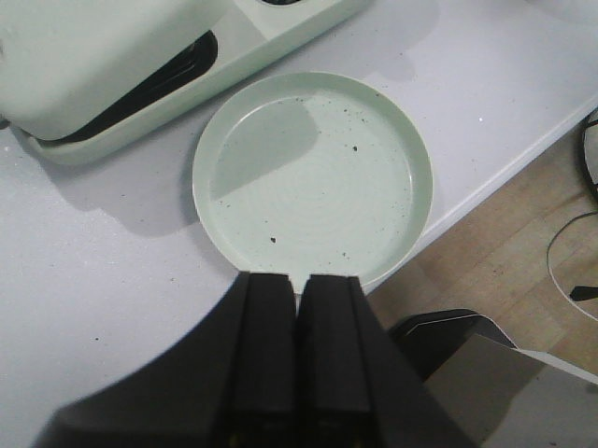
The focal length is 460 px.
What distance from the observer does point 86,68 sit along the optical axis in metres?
0.269

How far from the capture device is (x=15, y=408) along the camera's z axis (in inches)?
11.93

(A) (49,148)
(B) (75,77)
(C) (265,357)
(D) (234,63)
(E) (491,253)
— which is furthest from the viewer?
(E) (491,253)

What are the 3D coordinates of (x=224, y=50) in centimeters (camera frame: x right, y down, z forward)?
(-5.5, -11.2, 33.7)

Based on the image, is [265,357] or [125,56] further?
[125,56]

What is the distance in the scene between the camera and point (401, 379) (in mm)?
77

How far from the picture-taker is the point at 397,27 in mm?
427

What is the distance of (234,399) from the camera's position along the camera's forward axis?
72mm

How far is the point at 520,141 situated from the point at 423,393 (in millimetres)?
371

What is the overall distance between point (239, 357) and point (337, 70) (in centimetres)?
36.0

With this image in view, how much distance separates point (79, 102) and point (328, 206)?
0.186 metres

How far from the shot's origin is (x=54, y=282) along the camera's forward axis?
33.2 cm

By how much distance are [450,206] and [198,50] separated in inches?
9.00

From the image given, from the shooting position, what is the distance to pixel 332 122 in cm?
38.3

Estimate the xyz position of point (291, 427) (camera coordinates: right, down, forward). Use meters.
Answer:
(-0.001, 0.034, 0.069)

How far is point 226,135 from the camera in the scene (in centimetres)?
36.9

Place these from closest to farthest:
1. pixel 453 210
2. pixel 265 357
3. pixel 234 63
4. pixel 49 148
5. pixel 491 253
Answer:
pixel 265 357, pixel 49 148, pixel 234 63, pixel 453 210, pixel 491 253

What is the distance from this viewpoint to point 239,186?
14.14 inches

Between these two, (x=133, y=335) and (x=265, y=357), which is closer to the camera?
(x=265, y=357)

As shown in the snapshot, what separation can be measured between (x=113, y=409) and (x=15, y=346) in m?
0.311

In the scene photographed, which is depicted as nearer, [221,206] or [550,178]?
[221,206]

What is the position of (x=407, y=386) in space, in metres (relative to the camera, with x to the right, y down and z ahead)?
(0.018, 0.030, 0.076)

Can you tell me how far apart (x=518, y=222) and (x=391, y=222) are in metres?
1.015
